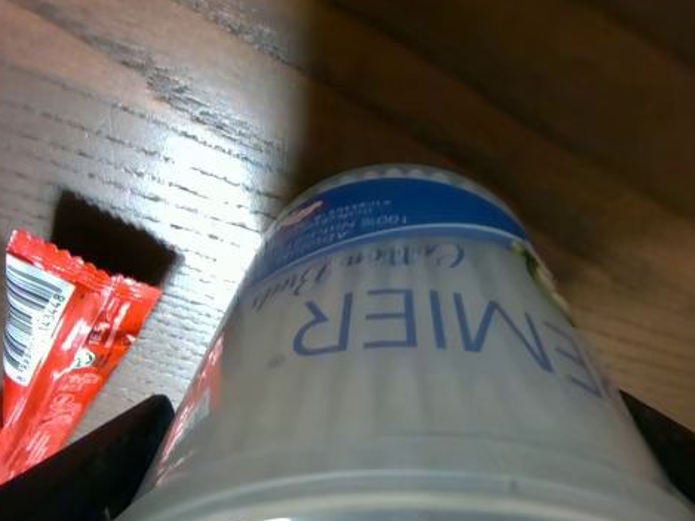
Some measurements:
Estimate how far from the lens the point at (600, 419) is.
58 mm
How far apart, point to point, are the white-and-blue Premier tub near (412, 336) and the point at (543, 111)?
67 mm
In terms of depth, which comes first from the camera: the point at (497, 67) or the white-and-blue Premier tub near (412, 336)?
the white-and-blue Premier tub near (412, 336)
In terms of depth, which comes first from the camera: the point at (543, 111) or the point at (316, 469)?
the point at (316, 469)
